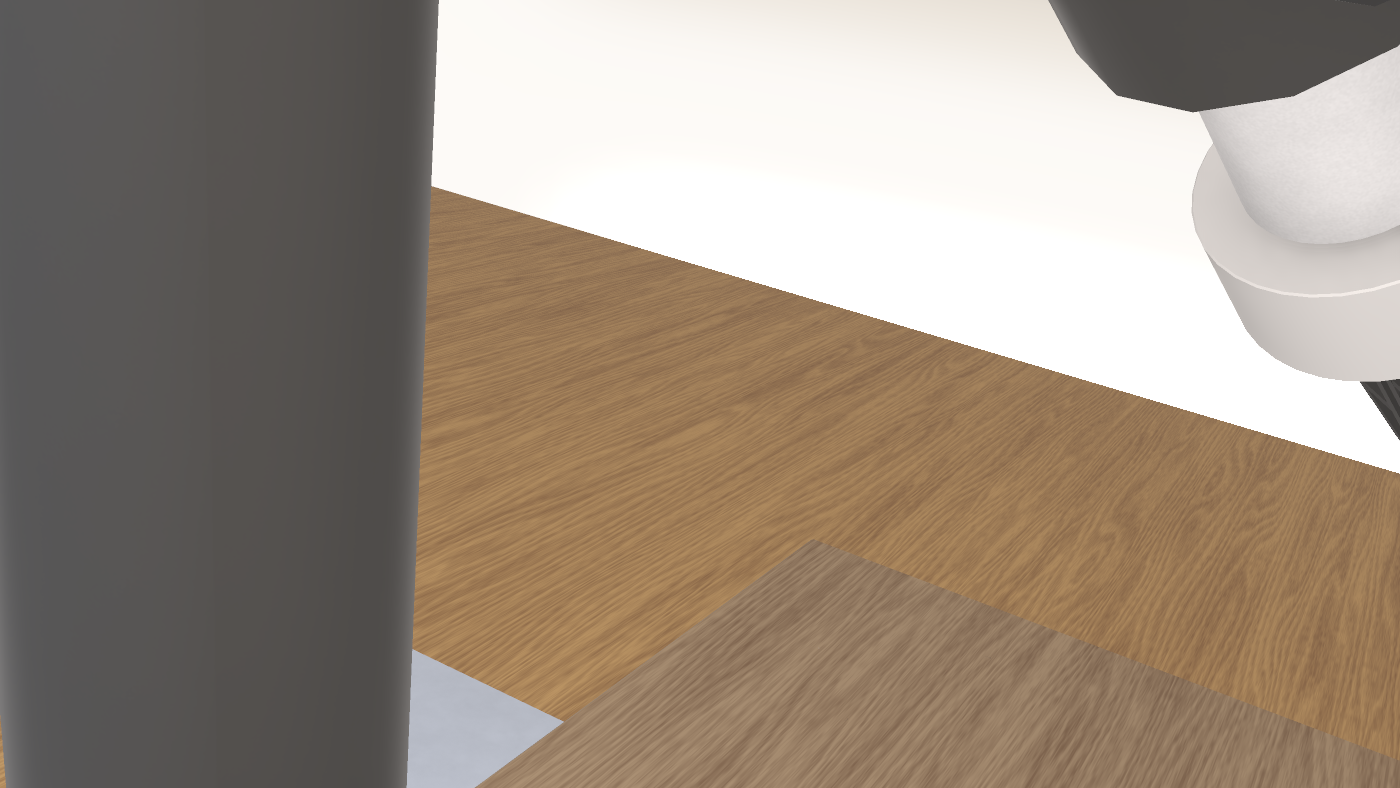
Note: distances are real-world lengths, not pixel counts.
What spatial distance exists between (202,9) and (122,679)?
117 millimetres

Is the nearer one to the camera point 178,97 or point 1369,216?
point 178,97

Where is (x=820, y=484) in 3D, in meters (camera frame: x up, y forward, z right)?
(-0.214, 3.253, 0.285)

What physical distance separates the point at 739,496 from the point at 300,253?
2.899 metres

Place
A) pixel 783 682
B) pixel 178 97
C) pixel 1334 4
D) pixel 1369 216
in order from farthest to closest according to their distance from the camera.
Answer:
pixel 783 682, pixel 1369 216, pixel 1334 4, pixel 178 97

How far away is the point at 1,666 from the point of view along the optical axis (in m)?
0.260

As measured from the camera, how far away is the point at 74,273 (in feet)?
0.712

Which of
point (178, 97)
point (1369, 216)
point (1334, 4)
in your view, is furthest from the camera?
point (1369, 216)

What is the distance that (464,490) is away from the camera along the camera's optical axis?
2902 mm

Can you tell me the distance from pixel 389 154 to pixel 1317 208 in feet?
0.629

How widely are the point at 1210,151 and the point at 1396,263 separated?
0.059 meters

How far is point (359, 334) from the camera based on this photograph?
9.42 inches

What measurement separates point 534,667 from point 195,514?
6.940ft

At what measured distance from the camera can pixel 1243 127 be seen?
0.280 meters

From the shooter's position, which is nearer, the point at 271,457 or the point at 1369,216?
the point at 271,457

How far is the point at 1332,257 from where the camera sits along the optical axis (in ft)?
0.984

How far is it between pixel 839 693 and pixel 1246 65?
0.536m

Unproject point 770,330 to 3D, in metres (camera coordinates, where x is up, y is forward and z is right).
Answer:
(0.203, 4.409, 0.226)

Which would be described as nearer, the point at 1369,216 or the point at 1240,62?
the point at 1240,62

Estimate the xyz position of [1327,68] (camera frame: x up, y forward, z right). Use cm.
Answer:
(5.7, 24.1, 11.0)

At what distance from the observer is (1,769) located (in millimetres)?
1841

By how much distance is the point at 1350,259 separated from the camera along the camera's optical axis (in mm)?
297

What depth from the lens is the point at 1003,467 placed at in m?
3.564
